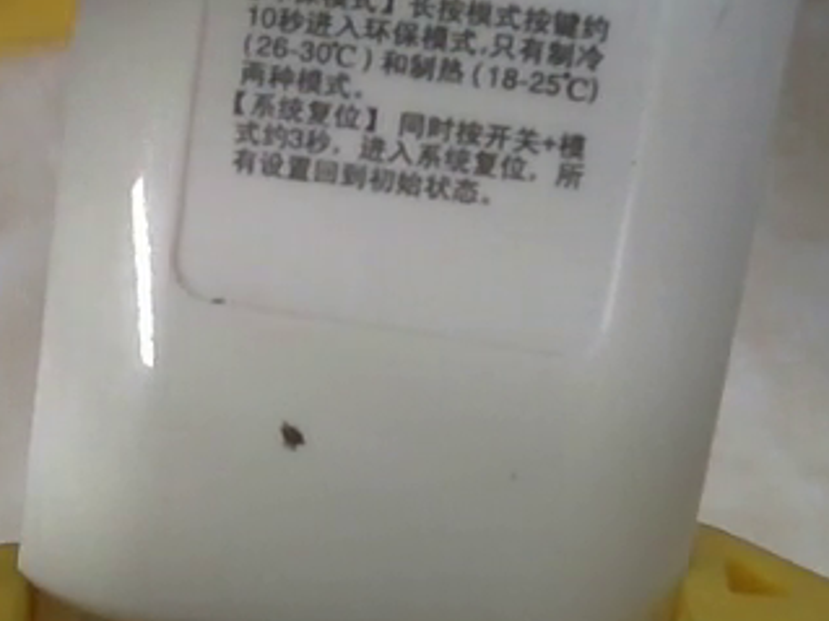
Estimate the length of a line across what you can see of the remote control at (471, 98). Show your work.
Actual size ≈ 5.0 cm
Endpoints: (76, 31), (765, 148)
Size in pixels = √((765 - 76)² + (148 - 31)²) = 699 px
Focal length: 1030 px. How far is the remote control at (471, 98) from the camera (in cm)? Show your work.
Depth = focal length × actual size / size in pixels = 1030 × 5.0 / 699 = 7.4 cm
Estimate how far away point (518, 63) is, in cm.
7.1
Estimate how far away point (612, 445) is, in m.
0.074
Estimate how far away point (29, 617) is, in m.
0.079
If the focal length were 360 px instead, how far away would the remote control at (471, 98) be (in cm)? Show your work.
Depth = focal length × actual size / size in pixels = 360 × 5.0 / 699 = 2.6 cm
